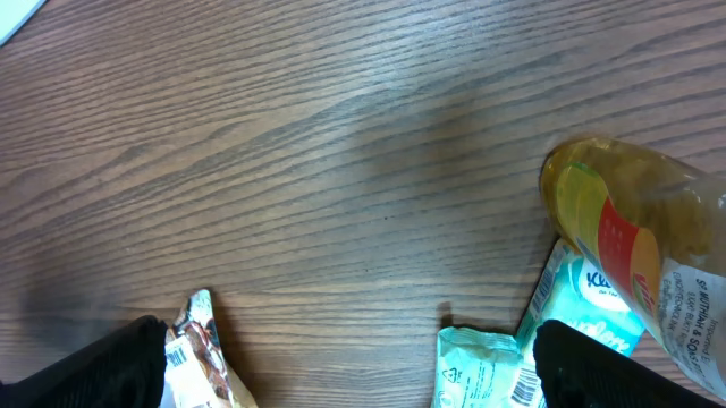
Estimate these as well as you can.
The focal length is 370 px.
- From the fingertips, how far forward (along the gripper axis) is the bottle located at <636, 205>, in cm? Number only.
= 4.0
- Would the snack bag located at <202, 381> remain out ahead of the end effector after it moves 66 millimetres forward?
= yes
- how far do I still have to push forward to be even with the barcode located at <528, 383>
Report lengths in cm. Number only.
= 8.6
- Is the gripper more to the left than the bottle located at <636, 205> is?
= yes
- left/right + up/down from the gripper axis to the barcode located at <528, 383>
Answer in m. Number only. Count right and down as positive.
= [+0.102, +0.122]
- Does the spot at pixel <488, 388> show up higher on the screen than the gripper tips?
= no
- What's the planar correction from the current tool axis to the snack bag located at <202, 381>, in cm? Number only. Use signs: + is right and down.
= [-10.9, +14.5]
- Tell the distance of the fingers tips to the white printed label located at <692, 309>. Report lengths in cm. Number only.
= 8.3
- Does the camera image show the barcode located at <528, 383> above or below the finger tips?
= below
